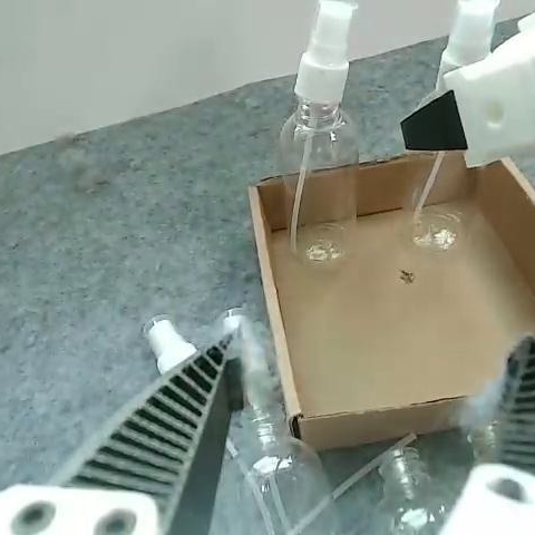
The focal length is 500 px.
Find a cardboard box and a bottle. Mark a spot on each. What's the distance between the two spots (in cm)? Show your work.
Cardboard box: at (382, 353), depth ~ 26.4 cm
Bottle: at (318, 138), depth ~ 24.6 cm
Difference across the image ~ 11.4 cm
Depth difference = 26.4 - 24.6 = 1.8 cm
Distance = sqrt(difference across the image**2 + depth difference**2) = sqrt(11.4**2 + 1.8**2) = 11.5 cm
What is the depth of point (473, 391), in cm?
24.5
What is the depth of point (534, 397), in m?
0.097
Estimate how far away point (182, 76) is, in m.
0.426
